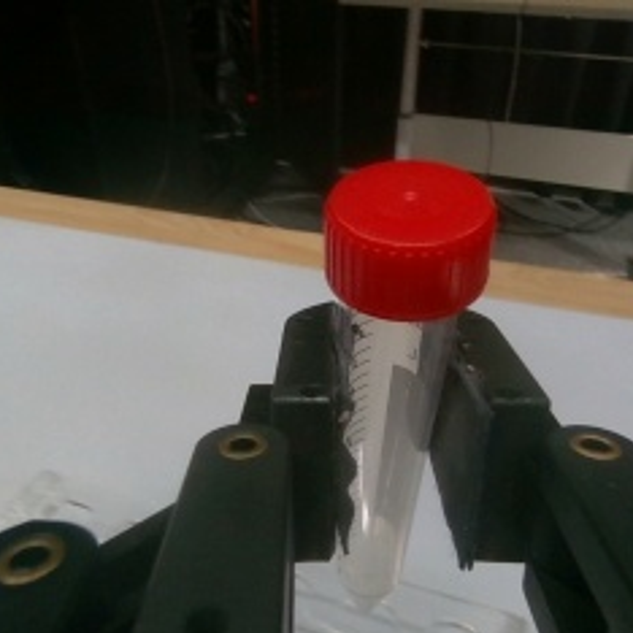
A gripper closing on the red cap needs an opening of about 17 mm.
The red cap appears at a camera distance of 57 mm.
